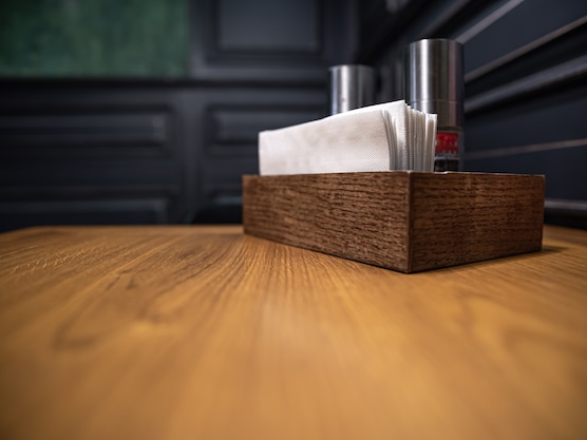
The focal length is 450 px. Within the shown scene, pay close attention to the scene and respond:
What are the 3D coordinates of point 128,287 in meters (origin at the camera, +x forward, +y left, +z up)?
(0.26, 0.09, -0.04)

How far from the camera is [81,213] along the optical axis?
60.8 inches

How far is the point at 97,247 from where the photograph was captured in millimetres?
433

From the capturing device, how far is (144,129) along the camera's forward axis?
1.56m

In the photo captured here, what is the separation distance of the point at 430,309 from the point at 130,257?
0.82 feet

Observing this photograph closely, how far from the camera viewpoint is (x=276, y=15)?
1.56m

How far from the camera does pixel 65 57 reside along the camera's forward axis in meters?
1.53

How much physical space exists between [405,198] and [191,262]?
0.16 m

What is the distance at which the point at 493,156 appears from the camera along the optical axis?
0.78m

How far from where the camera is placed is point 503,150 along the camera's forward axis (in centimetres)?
75

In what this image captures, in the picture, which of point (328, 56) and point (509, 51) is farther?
point (328, 56)

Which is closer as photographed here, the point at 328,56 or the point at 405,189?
the point at 405,189

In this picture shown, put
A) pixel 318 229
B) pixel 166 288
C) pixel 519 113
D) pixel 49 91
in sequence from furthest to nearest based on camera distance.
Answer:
pixel 49 91
pixel 519 113
pixel 318 229
pixel 166 288

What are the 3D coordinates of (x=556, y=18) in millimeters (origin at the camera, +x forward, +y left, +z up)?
(599, -356, 273)

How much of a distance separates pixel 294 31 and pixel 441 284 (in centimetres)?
149

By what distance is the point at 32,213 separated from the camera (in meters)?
1.55

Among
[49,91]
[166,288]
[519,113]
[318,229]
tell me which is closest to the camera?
[166,288]

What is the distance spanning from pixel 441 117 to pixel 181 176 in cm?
129

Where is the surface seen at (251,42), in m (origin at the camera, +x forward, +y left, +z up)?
(1.57, 0.14, 0.62)

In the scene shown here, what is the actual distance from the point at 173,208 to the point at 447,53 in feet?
4.28

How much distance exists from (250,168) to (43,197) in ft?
2.30

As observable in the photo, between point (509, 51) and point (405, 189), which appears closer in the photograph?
point (405, 189)

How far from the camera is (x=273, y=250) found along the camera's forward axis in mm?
402
